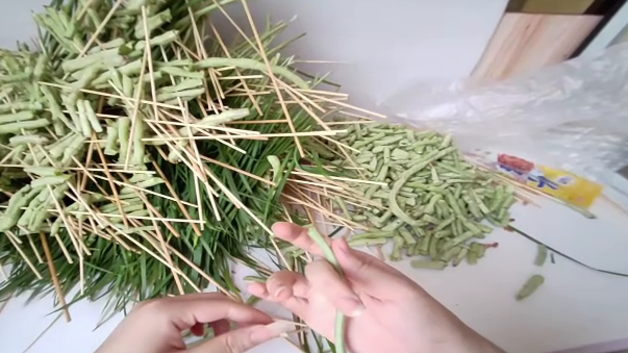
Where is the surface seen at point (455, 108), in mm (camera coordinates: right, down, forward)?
(206, -127, 552)

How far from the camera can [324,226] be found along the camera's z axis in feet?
1.41

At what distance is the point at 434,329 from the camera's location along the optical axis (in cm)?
17.8

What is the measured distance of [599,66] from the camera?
1.598 feet

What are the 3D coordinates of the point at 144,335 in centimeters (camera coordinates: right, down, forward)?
(-9.3, 11.6, 15.7)

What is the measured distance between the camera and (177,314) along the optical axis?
0.17 meters

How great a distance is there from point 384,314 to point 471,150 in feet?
1.84

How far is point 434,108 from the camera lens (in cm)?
56.6

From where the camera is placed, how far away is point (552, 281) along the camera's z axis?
389mm

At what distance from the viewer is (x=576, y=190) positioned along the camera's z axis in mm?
567

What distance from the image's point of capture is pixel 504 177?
0.57m

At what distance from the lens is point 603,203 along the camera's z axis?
545 millimetres

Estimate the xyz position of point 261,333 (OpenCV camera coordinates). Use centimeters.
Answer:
(-3.2, 12.5, 17.9)
